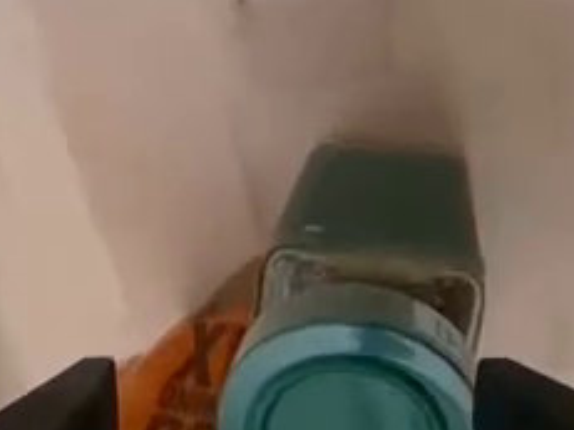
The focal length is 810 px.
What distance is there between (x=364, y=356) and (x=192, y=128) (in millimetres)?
119

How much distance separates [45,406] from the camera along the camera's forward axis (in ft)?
0.270

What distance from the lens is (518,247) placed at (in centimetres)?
22.6

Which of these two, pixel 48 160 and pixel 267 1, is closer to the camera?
pixel 267 1

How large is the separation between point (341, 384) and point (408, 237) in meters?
0.041

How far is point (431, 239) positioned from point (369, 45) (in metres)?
0.073

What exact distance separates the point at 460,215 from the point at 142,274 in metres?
0.109

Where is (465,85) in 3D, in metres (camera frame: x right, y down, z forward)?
(0.046, -0.033, 0.213)

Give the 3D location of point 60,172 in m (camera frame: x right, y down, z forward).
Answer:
(-0.068, -0.013, 0.239)

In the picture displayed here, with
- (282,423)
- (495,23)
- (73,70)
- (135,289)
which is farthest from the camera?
(135,289)

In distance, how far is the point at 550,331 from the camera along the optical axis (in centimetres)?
23.3

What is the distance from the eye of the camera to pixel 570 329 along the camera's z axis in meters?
0.232

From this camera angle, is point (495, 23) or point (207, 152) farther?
point (207, 152)

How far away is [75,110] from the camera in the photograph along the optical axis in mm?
232

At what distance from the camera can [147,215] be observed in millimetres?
240

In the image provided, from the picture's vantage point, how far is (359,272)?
5.70 inches

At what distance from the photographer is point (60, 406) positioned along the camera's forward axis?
3.23 inches

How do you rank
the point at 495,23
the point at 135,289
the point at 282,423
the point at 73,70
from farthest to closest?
the point at 135,289 → the point at 73,70 → the point at 495,23 → the point at 282,423

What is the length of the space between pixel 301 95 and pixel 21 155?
0.087 m

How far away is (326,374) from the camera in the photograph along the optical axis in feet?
0.418

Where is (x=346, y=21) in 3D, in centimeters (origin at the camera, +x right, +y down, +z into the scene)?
(1.5, -5.0, 21.2)

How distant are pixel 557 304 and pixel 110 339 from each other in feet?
0.449
